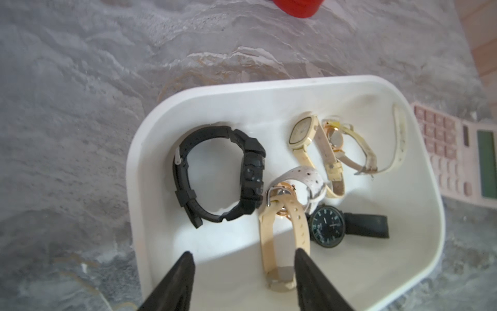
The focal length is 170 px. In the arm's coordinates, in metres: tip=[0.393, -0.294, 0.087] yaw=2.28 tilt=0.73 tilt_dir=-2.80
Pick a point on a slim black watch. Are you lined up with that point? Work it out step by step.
Slim black watch: at (332, 224)
Spot straight below the gripper: (221, 234)
Offset right in the image ≈ 0.112 m
Offset up in the image ≈ 0.005 m
Image right, in the arm's axes = (cos(yaw), sin(yaw)) = (cos(2.28), sin(2.28)) = (-0.651, 0.759)
Image up, in the arm's axes = (-sin(yaw), cos(yaw)) = (-0.759, -0.651)
Move = offset right · image right + offset up · image up = 0.112 · (-0.651, 0.759) + 0.005 · (-0.759, -0.651) = (-0.077, 0.082) m
Goal = tip + move = (0.393, -0.294) + (-0.077, 0.082) = (0.316, -0.212) m
Length of the move = √((-0.077)² + 0.082²) = 0.112 m
Lined up (within 0.02 m)? 0.112 ≥ 0.02, so no
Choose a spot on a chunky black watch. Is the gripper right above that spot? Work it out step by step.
Chunky black watch: at (254, 152)
Spot straight below the gripper: (221, 234)
Offset right in the image ≈ 0.015 m
Offset up in the image ≈ 0.061 m
Image right, in the arm's axes = (cos(yaw), sin(yaw)) = (cos(2.28), sin(2.28)) = (-0.651, 0.759)
Image up, in the arm's axes = (-sin(yaw), cos(yaw)) = (-0.759, -0.651)
Move = offset right · image right + offset up · image up = 0.015 · (-0.651, 0.759) + 0.061 · (-0.759, -0.651) = (-0.056, -0.028) m
Goal = tip + move = (0.393, -0.294) + (-0.056, -0.028) = (0.337, -0.322) m
Length of the move = √((-0.056)² + (-0.028)²) = 0.063 m
Lined up (within 0.02 m)? 0.063 ≥ 0.02, so no
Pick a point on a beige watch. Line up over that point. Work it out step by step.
Beige watch: at (308, 131)
Spot straight below the gripper: (221, 234)
Offset right in the image ≈ 0.075 m
Offset up in the image ≈ 0.087 m
Image right, in the arm's axes = (cos(yaw), sin(yaw)) = (cos(2.28), sin(2.28)) = (-0.651, 0.759)
Image up, in the arm's axes = (-sin(yaw), cos(yaw)) = (-0.759, -0.651)
Move = offset right · image right + offset up · image up = 0.075 · (-0.651, 0.759) + 0.087 · (-0.759, -0.651) = (-0.115, 0.000) m
Goal = tip + move = (0.393, -0.294) + (-0.115, 0.000) = (0.278, -0.294) m
Length of the move = √((-0.115)² + 0.000²) = 0.115 m
Lined up before moving (within 0.02 m)? 0.115 ≥ 0.02, so no
